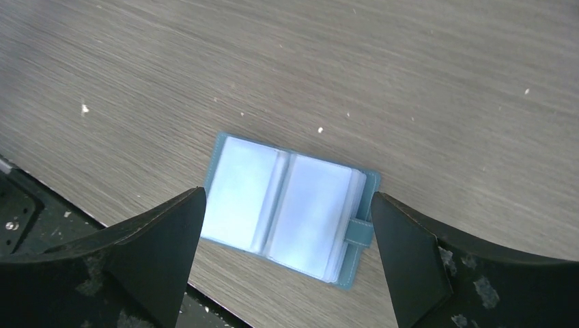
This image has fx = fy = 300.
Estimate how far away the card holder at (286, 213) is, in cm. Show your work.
True size ≈ 9.6 cm
Opposite edges: (275, 261), (302, 154)
Size in pixels = √((302 - 275)² + (261 - 154)²) = 110 px
Distance from the camera = focal length × true size / size in pixels = 300 × 9.6 / 110 = 26.2 cm
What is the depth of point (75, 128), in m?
0.341
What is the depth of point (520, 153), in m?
0.237
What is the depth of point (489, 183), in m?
0.240
